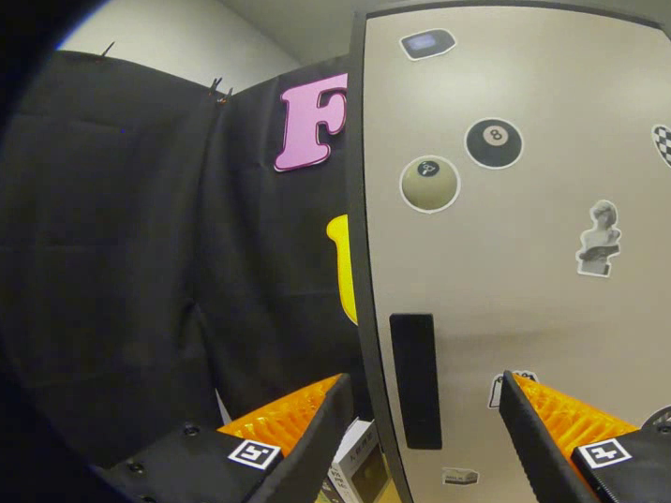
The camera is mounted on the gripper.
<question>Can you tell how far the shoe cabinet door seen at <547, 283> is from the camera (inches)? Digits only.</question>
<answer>6.8</answer>
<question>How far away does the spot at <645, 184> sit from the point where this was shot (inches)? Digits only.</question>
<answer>5.3</answer>
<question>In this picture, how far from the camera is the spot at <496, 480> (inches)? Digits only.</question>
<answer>7.3</answer>
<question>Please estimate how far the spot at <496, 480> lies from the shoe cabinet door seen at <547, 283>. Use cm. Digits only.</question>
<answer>23.4</answer>
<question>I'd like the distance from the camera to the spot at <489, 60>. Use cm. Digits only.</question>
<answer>18.4</answer>
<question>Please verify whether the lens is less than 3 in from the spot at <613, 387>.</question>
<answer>no</answer>
